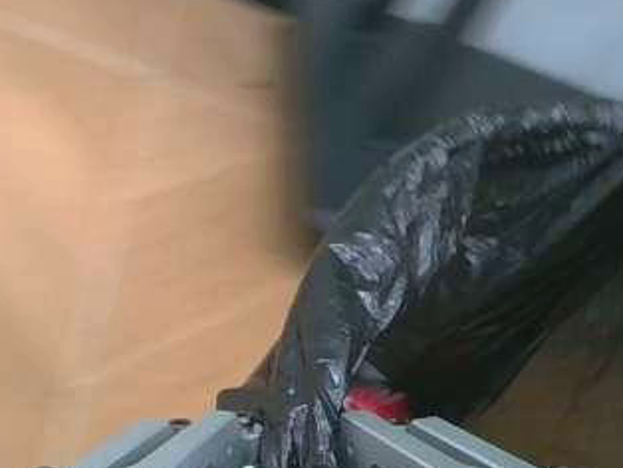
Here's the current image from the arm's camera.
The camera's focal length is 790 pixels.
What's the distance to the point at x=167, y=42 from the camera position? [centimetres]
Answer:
87.0 centimetres
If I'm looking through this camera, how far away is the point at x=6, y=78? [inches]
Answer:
28.3 inches
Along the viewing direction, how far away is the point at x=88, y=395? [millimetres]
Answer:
549 millimetres
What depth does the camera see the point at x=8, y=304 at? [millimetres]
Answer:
565 millimetres
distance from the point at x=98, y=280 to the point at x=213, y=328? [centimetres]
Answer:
10.2 centimetres
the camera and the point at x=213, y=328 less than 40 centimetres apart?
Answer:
no
